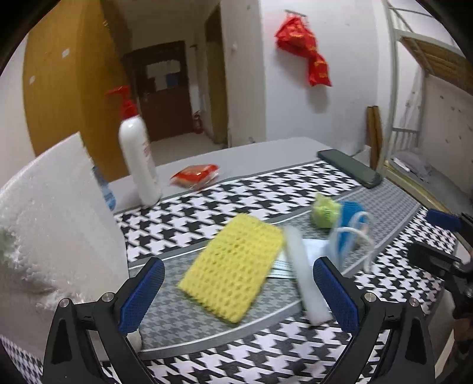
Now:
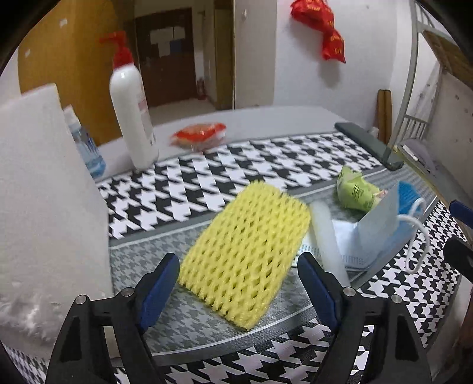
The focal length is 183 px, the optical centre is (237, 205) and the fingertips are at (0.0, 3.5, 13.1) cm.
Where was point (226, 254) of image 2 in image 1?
[216, 269]
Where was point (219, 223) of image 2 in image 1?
[212, 247]
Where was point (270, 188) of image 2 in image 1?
[251, 219]
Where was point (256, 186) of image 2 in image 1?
[240, 218]
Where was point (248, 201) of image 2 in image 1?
[233, 229]
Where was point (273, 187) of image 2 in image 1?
[254, 217]
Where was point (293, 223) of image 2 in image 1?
[268, 244]
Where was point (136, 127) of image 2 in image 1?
[143, 171]
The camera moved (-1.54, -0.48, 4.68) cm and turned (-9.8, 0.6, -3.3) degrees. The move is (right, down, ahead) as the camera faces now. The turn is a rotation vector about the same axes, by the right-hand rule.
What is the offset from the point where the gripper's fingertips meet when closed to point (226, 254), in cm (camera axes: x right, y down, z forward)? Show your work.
In image 1: (216, 269)
Lens distortion: too large to triangulate
Estimated depth ≈ 12.4 cm
Right of the camera = (x − centre x) × depth ÷ focal length = (226 − 237) × 12.4 ÷ 183 = -0.7 cm
Down from the camera = (y − centre y) × depth ÷ focal length = (254 − 205) × 12.4 ÷ 183 = 3.3 cm
Offset = (right, down, depth) − fingertips = (-0.7, 3.3, 12.4) − (0.0, 3.5, 13.1) = (-0.7, -0.2, -0.7) cm
Between the fingers? yes
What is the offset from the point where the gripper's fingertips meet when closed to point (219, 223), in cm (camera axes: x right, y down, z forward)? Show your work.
In image 1: (212, 247)
Lens distortion: too large to triangulate
Estimated depth ≈ 14.0 cm
Right of the camera = (x − centre x) × depth ÷ focal length = (219 − 237) × 14.0 ÷ 183 = -1.4 cm
Down from the camera = (y − centre y) × depth ÷ focal length = (223 − 205) × 14.0 ÷ 183 = 1.4 cm
Offset = (right, down, depth) − fingertips = (-1.4, 1.4, 14.0) − (0.0, 3.5, 13.1) = (-1.4, -2.1, 0.9) cm
Between the fingers? maybe
